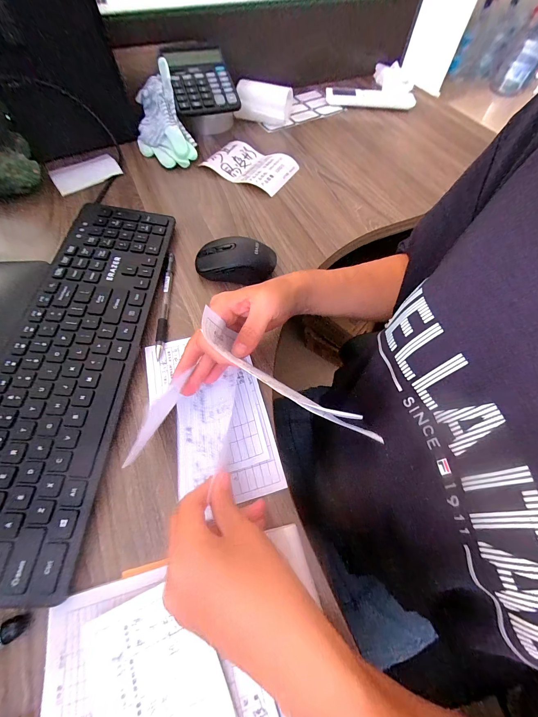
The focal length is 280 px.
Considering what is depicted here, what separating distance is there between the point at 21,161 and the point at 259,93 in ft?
1.43

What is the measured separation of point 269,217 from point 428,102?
511 mm

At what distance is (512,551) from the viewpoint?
12.9 centimetres

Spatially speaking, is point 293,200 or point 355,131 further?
point 355,131

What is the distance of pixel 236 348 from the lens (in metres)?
0.24

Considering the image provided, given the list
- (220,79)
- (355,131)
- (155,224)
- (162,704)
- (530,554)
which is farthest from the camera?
(355,131)

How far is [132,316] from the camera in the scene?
0.31 m

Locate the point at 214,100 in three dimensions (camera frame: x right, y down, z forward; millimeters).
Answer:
(-96, -460, 490)

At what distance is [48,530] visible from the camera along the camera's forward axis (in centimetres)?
21.2

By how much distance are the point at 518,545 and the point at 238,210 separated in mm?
468

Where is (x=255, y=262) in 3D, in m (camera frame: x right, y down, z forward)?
(-0.016, -0.119, 0.341)

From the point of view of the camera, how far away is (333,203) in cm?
45.5

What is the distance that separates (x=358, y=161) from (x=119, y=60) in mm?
480

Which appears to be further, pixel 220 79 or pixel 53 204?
pixel 220 79

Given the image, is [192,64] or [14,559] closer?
[14,559]

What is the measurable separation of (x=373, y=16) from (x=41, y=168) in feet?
2.43

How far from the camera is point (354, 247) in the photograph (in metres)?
0.42

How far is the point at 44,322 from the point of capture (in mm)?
291

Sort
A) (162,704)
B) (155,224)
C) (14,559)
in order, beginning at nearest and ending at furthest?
1. (162,704)
2. (14,559)
3. (155,224)

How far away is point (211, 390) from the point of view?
0.928ft

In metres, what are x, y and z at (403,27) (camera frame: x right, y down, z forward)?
(0.321, -0.789, 0.656)

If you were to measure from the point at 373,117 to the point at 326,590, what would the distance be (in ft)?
2.73

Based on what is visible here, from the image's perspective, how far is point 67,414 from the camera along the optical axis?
252 mm
